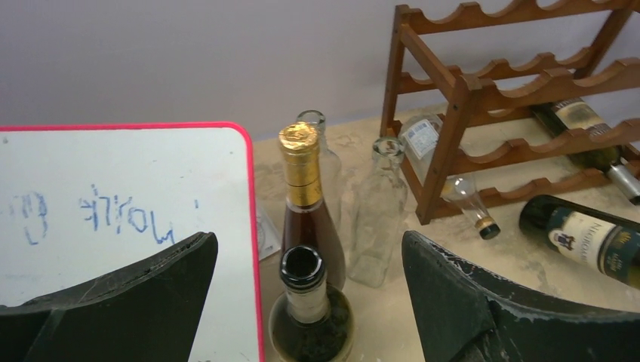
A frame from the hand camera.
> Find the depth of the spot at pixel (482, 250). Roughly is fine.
Depth: 51cm.
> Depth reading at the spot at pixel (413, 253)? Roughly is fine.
The depth is 13cm.
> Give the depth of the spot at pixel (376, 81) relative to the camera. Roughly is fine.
About 68cm from the camera.
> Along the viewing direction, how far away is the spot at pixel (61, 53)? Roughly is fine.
49cm.
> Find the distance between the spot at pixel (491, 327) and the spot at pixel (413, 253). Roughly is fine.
Just about 6cm.
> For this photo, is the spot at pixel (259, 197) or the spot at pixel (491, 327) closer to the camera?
That would be the spot at pixel (491, 327).
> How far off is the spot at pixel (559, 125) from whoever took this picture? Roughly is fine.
Looks like 62cm.
